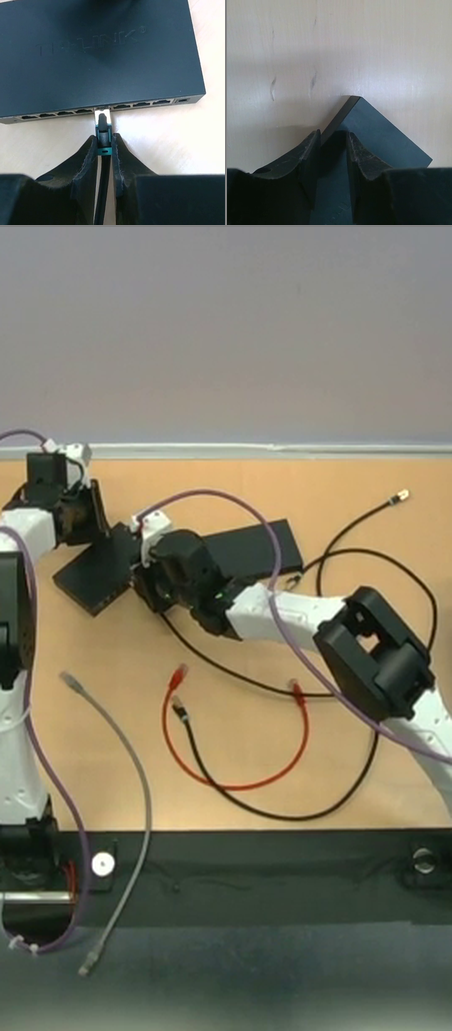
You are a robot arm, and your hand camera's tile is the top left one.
range the flat black network switch seen at (91,48) to the spot at pixel (182,167)	10.7 centimetres
d(the spot at pixel (144,199), the spot at pixel (124,93))	11.0 centimetres
depth to the spot at pixel (156,48)	14.1 centimetres
nearer item, the spot at pixel (182,167) vs the spot at pixel (144,199)	The spot at pixel (144,199)
the flat black network switch seen at (91,48) camera range	14.7 centimetres
lens-to-spot at pixel (166,2) distance	14.7 centimetres
camera depth of the spot at pixel (129,96)	13.8 centimetres
the spot at pixel (177,100) distance to camera	14.2 centimetres
